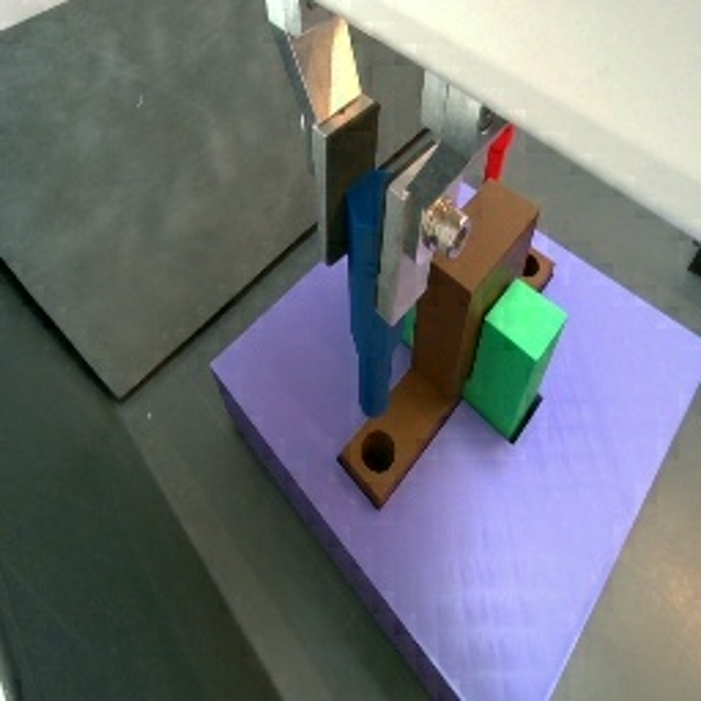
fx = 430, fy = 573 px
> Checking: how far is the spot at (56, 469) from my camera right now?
20.8 cm
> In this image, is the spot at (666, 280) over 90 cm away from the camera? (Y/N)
N
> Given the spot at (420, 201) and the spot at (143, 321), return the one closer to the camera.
The spot at (420, 201)
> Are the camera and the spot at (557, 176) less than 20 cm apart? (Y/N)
N
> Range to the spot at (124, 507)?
24.2 cm
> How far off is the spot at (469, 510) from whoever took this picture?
22.8 cm
